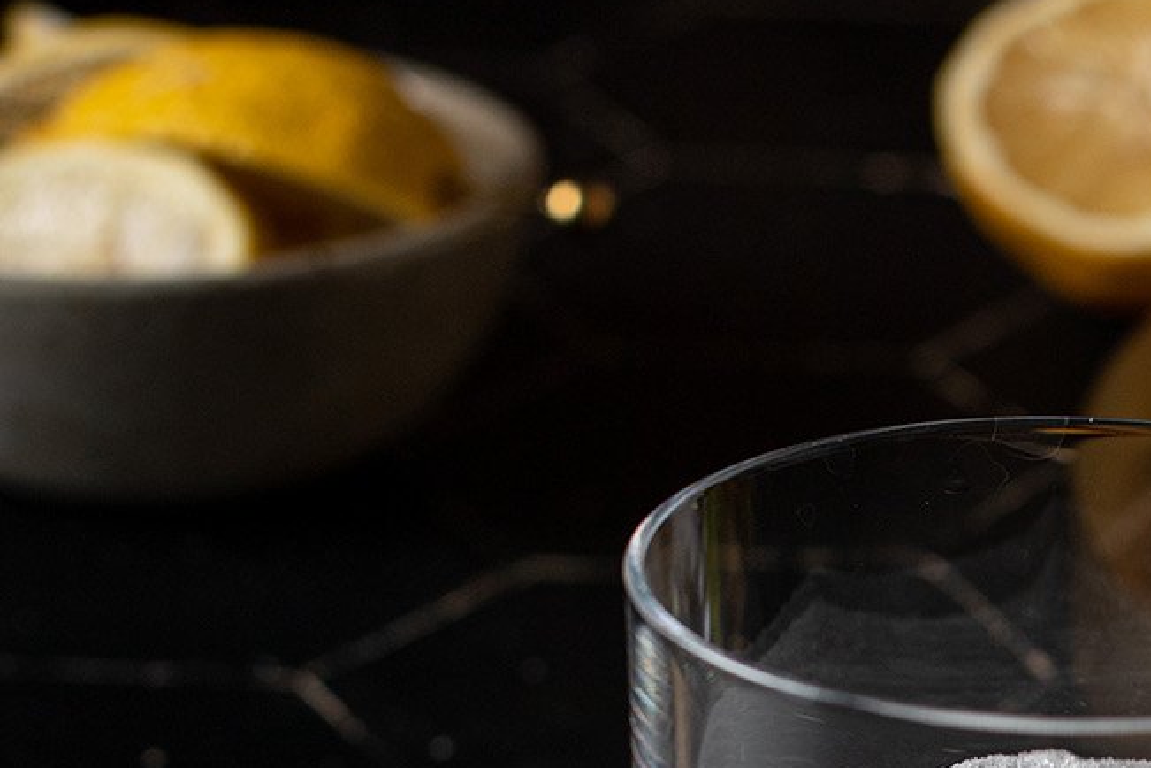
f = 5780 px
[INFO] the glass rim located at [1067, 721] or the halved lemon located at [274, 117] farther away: halved lemon
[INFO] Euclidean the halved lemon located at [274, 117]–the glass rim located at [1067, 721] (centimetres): 32.1
